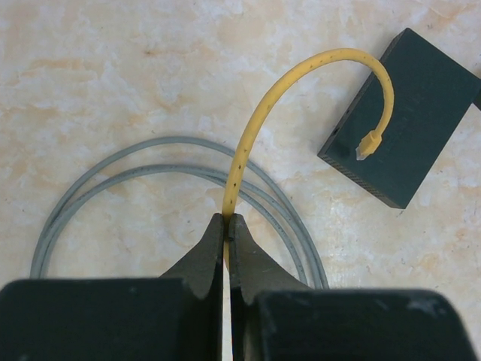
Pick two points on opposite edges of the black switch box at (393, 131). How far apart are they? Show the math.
True size ≈ 16.3 cm
Edge pixels: (359, 184), (444, 53)
Apparent size = √((444 − 359)² + (184 − 53)²) = 156 px
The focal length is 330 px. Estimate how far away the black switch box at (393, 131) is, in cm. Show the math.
Depth = focal length × true size / apparent size = 330 × 16.3 / 156 = 34.5 cm
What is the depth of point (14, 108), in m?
0.328
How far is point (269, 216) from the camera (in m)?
0.328
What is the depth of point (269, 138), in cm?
34.3
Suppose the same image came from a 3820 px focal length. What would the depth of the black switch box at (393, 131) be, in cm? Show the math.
Depth = focal length × true size / apparent size = 3820 × 16.3 / 156 = 399.1 cm
